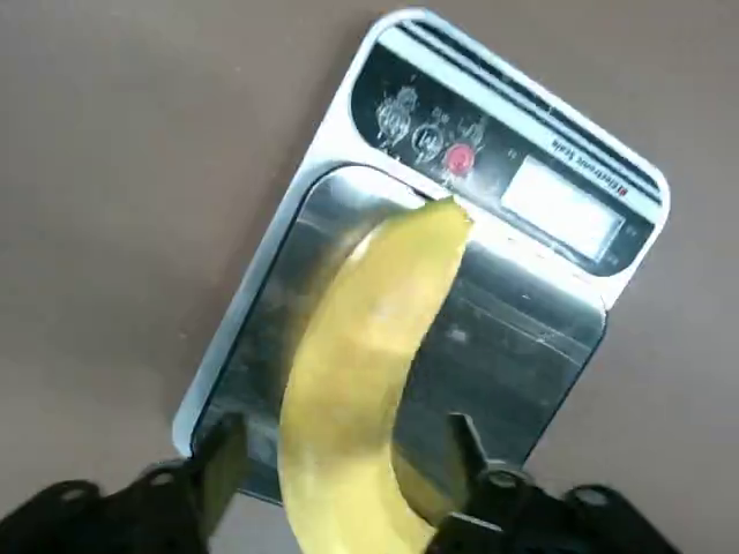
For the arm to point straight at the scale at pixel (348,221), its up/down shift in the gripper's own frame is 7.2 cm up.
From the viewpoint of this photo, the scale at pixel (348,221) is 17.2 cm away.
